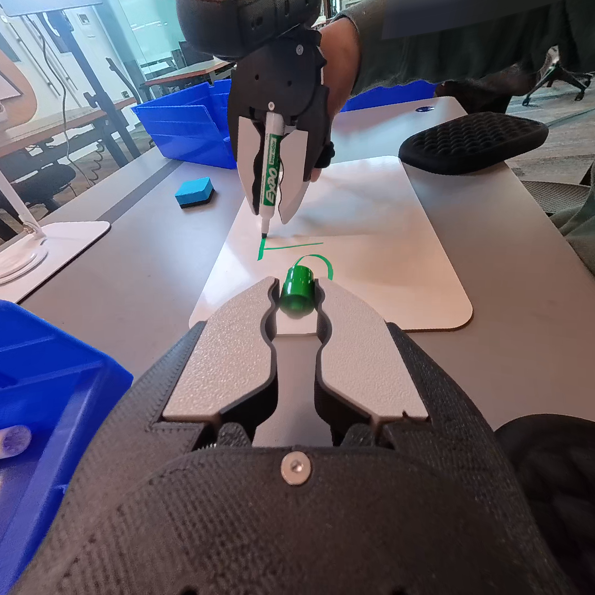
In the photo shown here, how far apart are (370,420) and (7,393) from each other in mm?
213

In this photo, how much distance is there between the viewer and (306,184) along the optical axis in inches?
9.59

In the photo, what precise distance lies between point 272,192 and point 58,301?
0.270 meters

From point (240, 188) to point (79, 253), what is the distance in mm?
250

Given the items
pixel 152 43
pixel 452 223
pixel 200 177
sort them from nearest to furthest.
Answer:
pixel 452 223
pixel 200 177
pixel 152 43

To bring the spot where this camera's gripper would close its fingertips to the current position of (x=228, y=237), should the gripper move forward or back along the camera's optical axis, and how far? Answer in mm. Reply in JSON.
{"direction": "forward", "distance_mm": 166}

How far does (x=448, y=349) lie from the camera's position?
0.553 ft

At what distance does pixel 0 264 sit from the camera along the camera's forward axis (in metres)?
0.344

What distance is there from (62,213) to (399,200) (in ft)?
1.951

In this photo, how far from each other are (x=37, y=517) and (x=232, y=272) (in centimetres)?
20.2

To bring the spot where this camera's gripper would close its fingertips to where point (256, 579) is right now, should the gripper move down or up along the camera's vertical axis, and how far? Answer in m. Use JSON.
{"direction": "down", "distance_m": 0.051}

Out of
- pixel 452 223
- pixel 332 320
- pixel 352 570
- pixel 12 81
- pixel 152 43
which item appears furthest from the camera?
pixel 152 43

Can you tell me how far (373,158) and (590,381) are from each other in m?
0.370

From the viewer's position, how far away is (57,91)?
375.8cm

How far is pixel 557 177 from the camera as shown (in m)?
1.499

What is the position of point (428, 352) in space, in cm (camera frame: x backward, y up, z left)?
(-17.0, -3.7, -8.9)

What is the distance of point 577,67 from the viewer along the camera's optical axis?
25.7 centimetres

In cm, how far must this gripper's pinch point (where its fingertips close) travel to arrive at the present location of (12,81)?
46.6

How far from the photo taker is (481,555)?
1.56 inches

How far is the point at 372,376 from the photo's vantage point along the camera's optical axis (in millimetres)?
74

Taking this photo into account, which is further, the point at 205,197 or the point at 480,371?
the point at 205,197

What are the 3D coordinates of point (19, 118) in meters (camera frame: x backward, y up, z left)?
(-0.310, 0.223, 0.345)

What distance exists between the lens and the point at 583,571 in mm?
88

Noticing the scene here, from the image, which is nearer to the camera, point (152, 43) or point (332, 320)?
point (332, 320)

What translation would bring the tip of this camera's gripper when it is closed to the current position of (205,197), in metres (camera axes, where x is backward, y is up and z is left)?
(-0.240, 0.145, 0.142)

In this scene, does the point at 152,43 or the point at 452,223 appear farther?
the point at 152,43

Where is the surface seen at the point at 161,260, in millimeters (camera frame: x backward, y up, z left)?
(-302, 44, 164)
